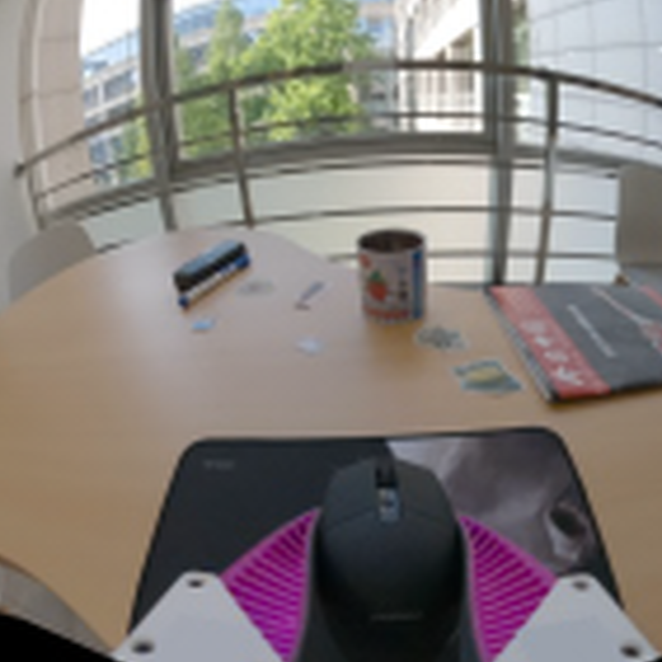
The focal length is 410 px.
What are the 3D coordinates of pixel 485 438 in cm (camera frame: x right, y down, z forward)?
(11.4, 8.0, 28.2)

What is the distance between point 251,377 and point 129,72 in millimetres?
1976

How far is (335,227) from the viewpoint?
1.78 meters

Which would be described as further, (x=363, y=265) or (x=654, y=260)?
(x=654, y=260)

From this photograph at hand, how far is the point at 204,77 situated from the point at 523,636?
1.98 metres

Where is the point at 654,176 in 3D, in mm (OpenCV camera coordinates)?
(1166, -620, 1085)

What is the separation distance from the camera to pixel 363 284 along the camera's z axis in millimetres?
437

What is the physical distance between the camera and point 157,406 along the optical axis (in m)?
0.37

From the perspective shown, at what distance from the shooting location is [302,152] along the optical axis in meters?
1.65

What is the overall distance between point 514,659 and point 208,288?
0.57m

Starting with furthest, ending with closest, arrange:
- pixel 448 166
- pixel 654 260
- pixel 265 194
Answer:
1. pixel 265 194
2. pixel 448 166
3. pixel 654 260

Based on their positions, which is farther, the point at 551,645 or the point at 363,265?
the point at 363,265

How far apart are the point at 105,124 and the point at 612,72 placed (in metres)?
2.38

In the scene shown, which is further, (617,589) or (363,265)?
(363,265)

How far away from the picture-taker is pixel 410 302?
0.43 m

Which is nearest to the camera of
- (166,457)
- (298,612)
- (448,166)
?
(298,612)

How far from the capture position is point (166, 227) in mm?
1854

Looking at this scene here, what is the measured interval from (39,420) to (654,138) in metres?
2.31

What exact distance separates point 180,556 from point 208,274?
425 millimetres

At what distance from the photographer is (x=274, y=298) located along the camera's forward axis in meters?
0.53

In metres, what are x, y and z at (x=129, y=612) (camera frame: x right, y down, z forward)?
(-0.139, 0.174, 0.191)

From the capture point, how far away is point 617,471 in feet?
0.77

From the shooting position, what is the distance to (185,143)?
167.7 centimetres
